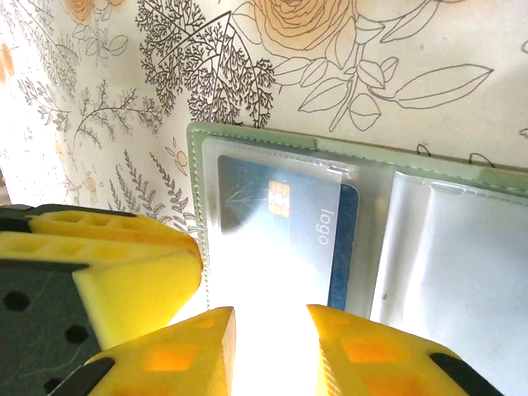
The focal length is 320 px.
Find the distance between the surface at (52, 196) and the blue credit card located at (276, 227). roughly 30.2 centimetres
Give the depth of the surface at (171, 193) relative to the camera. roughly 16.7 centimetres
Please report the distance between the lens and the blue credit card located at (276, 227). roughly 11.6 centimetres
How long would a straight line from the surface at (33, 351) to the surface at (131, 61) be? roughly 12.9 centimetres
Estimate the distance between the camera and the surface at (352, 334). roughly 7.1 centimetres
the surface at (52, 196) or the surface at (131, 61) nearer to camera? the surface at (131, 61)
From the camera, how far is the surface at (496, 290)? roughly 7.6 centimetres
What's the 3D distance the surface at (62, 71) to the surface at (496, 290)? roughly 26.1 centimetres
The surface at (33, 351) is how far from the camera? roughly 8.7 centimetres
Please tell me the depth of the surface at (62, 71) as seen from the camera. roughly 21.5 centimetres
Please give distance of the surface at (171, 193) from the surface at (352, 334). roughly 12.2 centimetres
